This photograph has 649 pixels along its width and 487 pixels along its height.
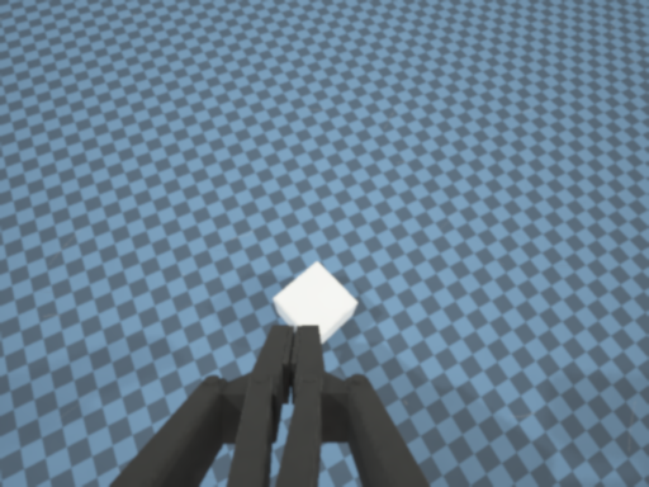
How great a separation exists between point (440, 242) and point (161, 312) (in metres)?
0.19

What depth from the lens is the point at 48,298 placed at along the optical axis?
22.9 centimetres

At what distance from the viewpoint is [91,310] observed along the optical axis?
22.7cm

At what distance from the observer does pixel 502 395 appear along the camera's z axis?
21.5 centimetres

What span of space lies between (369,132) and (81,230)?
22.2cm

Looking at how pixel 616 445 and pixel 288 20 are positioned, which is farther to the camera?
pixel 288 20

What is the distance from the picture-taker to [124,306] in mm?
228

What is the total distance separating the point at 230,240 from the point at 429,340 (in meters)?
0.15

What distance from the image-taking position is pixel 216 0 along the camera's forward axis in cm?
35.6

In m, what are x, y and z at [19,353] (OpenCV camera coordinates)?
(-0.180, 0.065, 0.215)

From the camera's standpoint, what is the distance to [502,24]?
14.04 inches

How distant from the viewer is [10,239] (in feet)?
0.80

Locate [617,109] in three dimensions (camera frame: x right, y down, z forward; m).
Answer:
(0.253, -0.115, 0.314)

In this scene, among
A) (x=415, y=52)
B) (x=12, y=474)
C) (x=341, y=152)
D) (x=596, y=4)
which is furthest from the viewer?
(x=596, y=4)

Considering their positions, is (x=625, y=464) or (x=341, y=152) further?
(x=341, y=152)

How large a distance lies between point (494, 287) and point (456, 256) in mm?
31

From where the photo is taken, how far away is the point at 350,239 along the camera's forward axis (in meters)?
0.25
